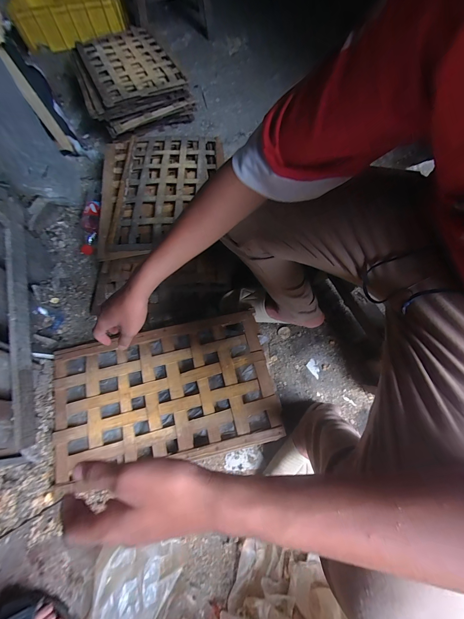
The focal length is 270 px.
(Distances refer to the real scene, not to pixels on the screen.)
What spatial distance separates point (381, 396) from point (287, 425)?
0.407 m

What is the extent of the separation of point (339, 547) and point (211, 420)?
479 mm

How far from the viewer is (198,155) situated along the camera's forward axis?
0.923 m

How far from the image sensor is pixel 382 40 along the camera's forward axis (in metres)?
0.193

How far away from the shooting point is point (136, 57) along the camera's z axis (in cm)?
105.0

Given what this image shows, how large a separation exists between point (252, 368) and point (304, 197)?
0.438 meters

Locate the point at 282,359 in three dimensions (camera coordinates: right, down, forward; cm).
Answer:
(14.4, 14.2, 75.9)

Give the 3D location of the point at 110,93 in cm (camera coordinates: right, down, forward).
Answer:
(-43.2, -76.8, 94.8)

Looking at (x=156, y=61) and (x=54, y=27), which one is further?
(x=54, y=27)

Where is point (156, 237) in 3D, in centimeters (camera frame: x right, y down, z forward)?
(-22.0, -20.9, 77.4)

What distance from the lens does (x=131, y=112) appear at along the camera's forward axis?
1003mm

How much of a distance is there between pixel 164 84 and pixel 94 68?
0.282 m

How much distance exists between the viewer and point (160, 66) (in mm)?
1030

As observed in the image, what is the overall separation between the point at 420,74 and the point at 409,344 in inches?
10.87

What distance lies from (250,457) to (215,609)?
10.48 inches

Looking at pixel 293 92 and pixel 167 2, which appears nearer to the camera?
pixel 293 92

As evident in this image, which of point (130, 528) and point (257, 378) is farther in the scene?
point (257, 378)

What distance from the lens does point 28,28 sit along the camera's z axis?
1.292 metres

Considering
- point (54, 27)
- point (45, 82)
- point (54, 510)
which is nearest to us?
point (54, 510)

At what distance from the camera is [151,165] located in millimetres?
902

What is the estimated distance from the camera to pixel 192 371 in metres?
0.669

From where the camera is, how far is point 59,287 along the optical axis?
0.800 metres

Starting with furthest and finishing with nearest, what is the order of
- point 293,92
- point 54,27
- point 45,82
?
point 54,27 → point 45,82 → point 293,92
